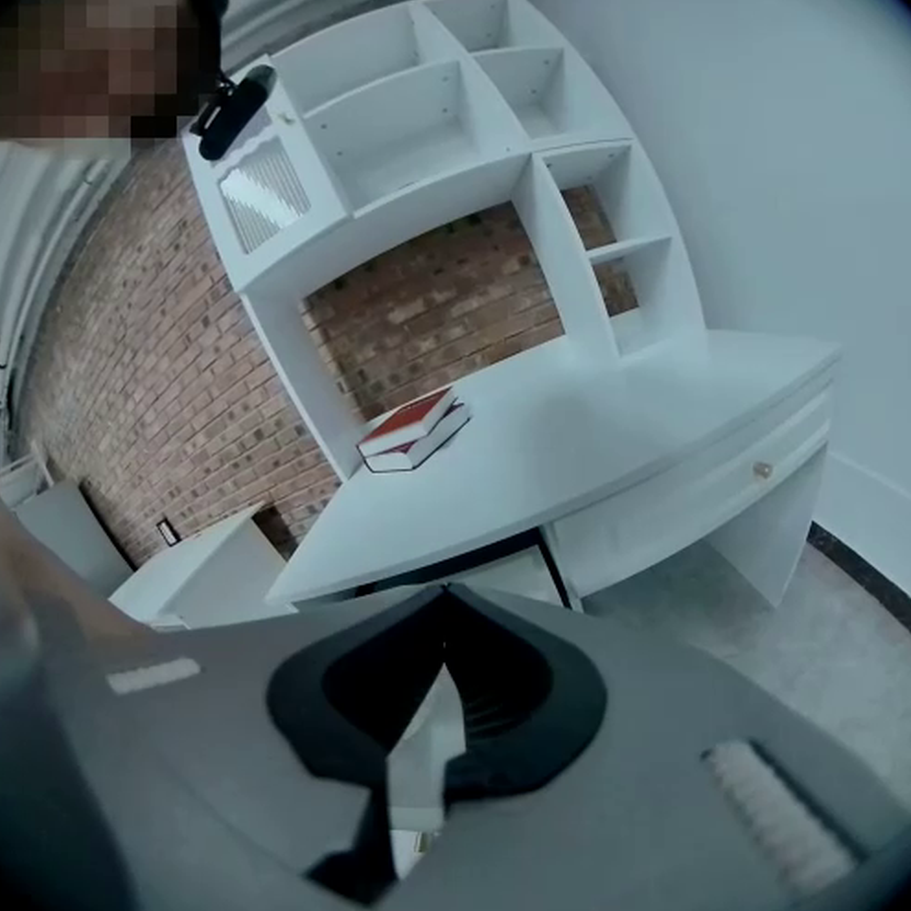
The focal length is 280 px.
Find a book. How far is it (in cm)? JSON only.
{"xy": [403, 457], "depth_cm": 51.5}
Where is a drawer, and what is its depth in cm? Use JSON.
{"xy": [646, 523], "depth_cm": 28.9}
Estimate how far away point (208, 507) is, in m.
1.03
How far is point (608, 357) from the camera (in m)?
0.58
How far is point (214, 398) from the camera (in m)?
0.87
